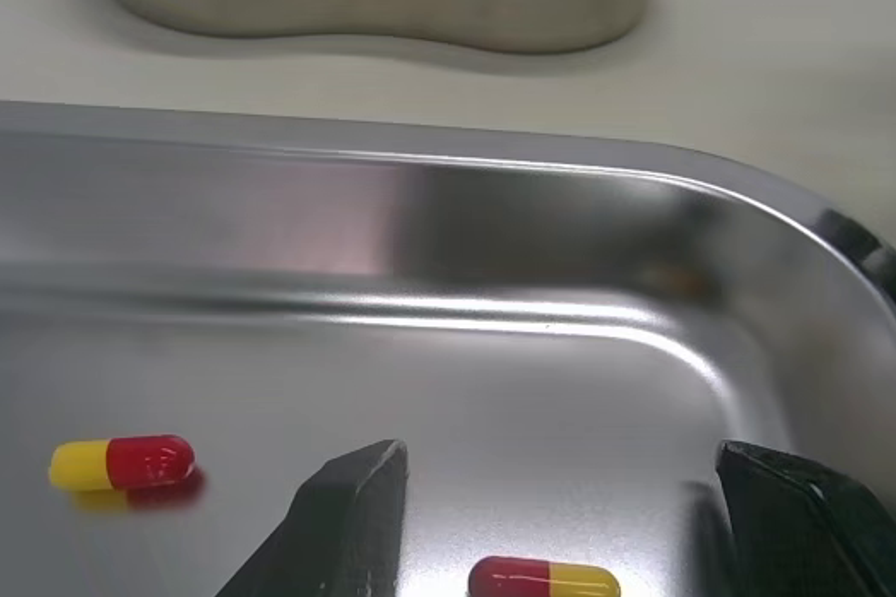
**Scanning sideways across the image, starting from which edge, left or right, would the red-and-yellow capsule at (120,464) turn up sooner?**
Left

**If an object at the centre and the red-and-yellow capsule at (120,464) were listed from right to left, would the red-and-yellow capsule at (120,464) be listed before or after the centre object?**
After

